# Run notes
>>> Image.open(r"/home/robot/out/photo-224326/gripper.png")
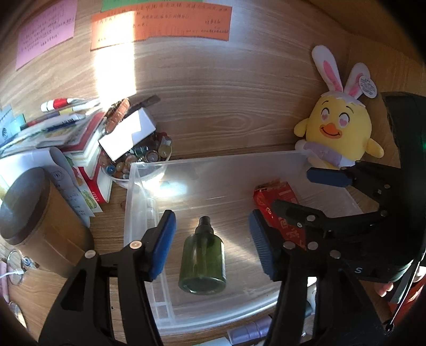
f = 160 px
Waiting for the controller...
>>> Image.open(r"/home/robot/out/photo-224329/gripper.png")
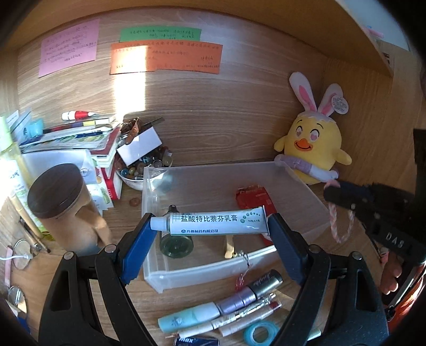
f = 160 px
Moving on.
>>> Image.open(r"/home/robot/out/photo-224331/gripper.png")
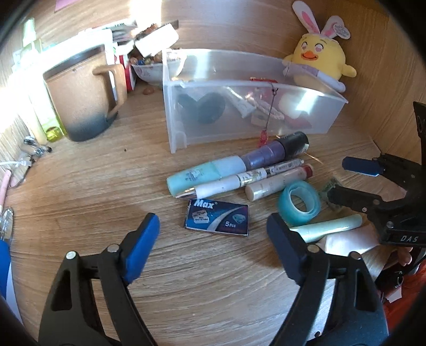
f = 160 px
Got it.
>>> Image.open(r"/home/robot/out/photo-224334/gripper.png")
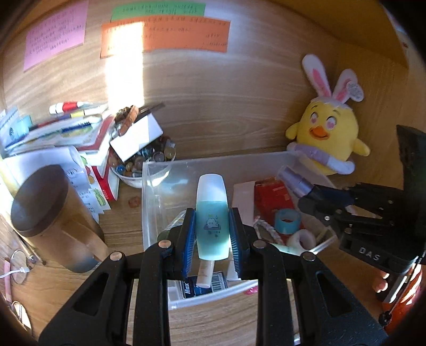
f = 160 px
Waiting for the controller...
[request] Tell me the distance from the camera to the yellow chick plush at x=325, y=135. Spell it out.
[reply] eleven inches
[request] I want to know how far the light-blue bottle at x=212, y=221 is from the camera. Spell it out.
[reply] four inches
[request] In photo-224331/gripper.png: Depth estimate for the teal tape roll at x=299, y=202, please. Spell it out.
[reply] five inches
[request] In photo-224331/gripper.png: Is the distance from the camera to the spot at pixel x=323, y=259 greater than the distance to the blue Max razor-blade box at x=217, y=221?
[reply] nope
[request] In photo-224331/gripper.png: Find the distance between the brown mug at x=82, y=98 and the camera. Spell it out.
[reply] five inches
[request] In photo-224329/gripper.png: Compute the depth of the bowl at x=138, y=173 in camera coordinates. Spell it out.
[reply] ten inches
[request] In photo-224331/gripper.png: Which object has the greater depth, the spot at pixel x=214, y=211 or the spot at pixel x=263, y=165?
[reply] the spot at pixel x=263, y=165
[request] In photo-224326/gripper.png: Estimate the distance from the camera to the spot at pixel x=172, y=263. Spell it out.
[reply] six inches
